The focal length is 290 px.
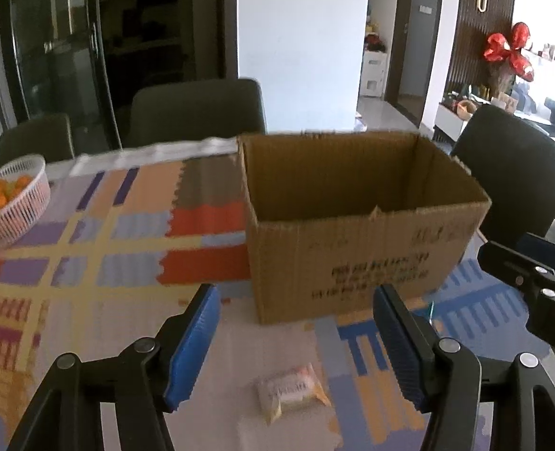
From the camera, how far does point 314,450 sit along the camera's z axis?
20.3cm

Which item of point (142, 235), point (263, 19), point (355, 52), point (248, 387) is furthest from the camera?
point (355, 52)

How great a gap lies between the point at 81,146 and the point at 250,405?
1827mm

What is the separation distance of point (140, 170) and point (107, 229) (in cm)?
18.0

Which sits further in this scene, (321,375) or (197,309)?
(321,375)

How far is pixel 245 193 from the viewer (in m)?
0.23

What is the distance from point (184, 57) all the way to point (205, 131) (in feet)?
3.24

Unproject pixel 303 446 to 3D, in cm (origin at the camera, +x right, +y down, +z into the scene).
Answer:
(1.9, 19.9, 20.7)

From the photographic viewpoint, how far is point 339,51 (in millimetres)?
1182

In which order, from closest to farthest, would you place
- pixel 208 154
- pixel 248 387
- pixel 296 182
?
pixel 248 387
pixel 296 182
pixel 208 154

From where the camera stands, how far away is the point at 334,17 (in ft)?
3.48

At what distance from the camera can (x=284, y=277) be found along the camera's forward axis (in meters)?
0.24

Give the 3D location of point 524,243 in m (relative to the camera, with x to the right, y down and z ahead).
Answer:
(0.175, 0.015, 0.152)

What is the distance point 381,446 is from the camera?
0.20 m

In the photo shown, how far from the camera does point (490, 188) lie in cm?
63.7

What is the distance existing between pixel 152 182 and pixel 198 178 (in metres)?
0.09

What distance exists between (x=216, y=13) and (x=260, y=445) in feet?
4.98

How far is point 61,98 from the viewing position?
4.070 ft

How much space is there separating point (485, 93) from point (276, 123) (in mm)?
1996

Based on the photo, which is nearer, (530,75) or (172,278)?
(172,278)

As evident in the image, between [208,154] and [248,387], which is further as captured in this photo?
[208,154]

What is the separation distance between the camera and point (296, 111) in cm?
137.4

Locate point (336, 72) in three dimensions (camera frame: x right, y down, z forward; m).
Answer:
(0.276, -0.739, 1.255)
